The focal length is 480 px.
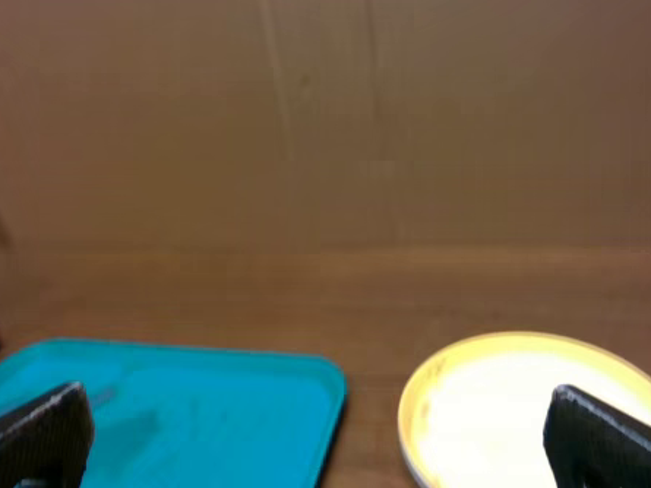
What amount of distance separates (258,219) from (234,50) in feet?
0.819

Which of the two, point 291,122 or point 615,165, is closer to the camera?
point 615,165

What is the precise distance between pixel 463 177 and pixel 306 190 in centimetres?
22.0

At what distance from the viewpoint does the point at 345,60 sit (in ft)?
1.947

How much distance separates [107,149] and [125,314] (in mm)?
315

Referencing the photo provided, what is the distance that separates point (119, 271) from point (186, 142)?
237 millimetres

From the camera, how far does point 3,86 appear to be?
2.650ft

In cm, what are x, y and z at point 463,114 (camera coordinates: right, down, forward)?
(16.6, -15.7, 57.4)

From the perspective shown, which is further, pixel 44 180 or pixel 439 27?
pixel 44 180

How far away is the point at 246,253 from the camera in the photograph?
0.744 meters

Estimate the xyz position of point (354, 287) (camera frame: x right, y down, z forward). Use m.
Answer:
(0.036, 0.053, 0.596)

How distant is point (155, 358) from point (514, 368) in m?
0.360

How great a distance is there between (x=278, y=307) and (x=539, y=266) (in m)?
0.315

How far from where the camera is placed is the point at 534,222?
1.960 ft

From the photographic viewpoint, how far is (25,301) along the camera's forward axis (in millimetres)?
719

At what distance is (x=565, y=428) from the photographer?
0.089 meters

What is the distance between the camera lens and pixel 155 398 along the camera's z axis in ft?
1.514

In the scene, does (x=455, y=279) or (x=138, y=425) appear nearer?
(x=138, y=425)

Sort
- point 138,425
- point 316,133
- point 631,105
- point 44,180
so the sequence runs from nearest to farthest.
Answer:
1. point 138,425
2. point 631,105
3. point 316,133
4. point 44,180

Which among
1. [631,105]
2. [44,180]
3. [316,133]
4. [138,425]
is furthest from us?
[44,180]

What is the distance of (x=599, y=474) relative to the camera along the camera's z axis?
80mm

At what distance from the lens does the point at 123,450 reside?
1.327ft

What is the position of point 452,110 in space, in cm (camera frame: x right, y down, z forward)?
(15.5, -16.3, 57.5)
